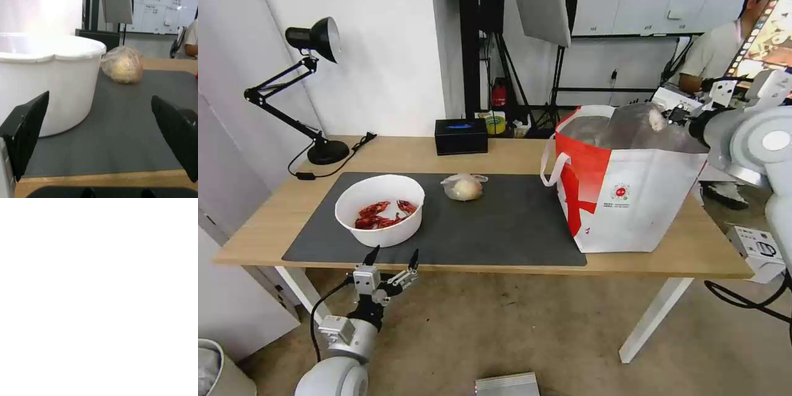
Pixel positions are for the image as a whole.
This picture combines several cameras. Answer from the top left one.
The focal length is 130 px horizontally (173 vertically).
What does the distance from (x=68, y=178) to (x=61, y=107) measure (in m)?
0.069

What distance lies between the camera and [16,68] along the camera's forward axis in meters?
0.137

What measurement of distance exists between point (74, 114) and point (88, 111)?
0.137 ft

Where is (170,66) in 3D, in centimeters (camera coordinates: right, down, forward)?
(33.6, -11.4, 65.2)

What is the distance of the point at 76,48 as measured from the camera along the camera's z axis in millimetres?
314

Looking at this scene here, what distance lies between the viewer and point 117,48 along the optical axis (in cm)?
39.5

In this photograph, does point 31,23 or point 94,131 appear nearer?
point 94,131

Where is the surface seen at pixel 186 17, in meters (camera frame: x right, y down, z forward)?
(1.790, -1.259, 2.866)

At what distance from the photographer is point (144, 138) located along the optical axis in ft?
0.699

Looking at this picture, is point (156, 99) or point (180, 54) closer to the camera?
point (156, 99)

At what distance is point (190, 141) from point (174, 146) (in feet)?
0.052

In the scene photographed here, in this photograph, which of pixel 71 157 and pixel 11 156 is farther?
pixel 71 157

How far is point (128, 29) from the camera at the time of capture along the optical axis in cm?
273.1

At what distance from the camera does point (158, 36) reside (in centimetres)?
304.5

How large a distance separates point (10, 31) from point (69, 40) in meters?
0.568

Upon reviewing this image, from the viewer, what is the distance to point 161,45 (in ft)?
10.222

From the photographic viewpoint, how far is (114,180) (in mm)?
158
